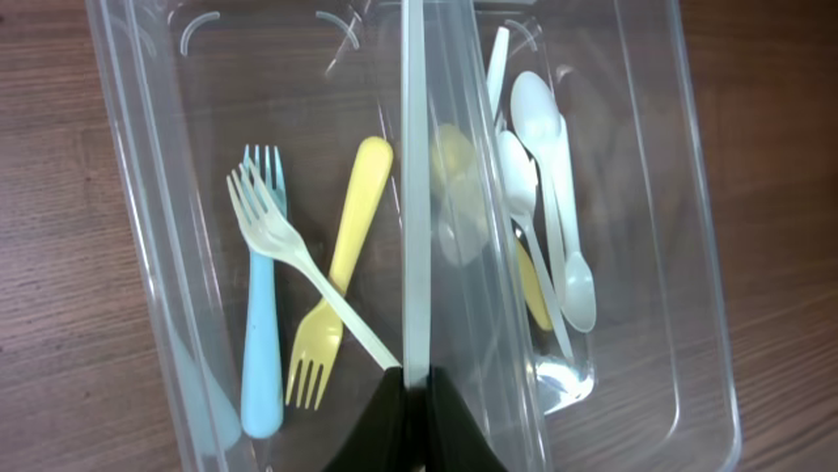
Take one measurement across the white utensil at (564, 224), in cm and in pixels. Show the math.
Physical size ≈ 19.3 cm
Edge pixels: (526, 72), (591, 330)
Size in the image = sqrt((591 - 526)^2 + (330 - 72)^2) = 266 px
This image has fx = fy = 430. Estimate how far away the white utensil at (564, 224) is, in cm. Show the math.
Depth = focal length * physical size / size in the image = 430 * 19.3 / 266 = 31.2 cm
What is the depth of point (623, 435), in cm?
33.5
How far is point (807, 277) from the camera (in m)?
0.43
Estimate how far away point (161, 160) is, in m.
0.23
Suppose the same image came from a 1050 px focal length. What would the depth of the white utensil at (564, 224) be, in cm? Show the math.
Depth = focal length * physical size / size in the image = 1050 * 19.3 / 266 = 76.2 cm
